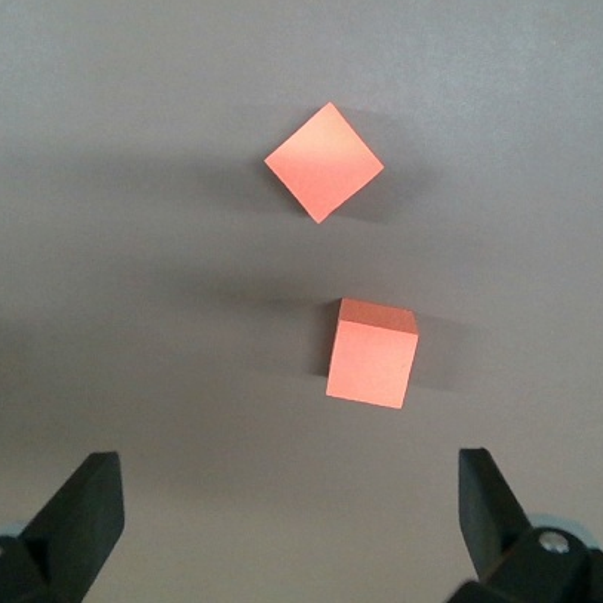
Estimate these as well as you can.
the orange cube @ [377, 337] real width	0.059 m
